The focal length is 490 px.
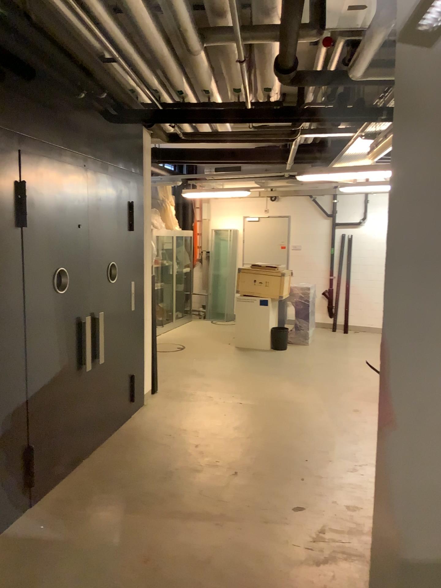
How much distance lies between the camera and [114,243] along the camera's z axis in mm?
4676

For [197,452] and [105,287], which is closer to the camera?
[197,452]

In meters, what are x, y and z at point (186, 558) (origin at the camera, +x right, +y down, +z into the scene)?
(-0.05, 0.36, 0.66)

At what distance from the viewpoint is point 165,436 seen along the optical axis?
4539 mm

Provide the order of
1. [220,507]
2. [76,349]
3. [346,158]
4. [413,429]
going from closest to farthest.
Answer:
[413,429] < [346,158] < [220,507] < [76,349]

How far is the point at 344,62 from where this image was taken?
7.98 ft

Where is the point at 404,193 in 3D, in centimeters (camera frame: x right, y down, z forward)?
(31, -16, 83)

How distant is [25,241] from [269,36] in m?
1.72

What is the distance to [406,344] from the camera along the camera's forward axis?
794 mm

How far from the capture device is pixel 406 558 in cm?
77

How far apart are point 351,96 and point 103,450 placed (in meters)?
3.43

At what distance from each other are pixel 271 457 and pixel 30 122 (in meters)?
3.17

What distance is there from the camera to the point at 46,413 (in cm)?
355

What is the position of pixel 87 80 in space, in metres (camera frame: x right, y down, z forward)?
(-0.64, -1.00, 2.36)

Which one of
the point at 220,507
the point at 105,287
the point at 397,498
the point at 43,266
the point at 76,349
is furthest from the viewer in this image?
the point at 105,287

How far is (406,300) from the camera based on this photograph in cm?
80

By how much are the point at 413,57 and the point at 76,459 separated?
3.94 m

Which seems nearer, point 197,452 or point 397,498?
point 397,498

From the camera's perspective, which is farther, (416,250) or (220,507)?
(220,507)

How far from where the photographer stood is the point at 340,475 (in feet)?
12.7

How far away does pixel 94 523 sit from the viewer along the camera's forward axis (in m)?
3.17

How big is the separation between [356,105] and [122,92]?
1099mm

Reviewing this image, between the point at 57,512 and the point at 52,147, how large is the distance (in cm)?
239
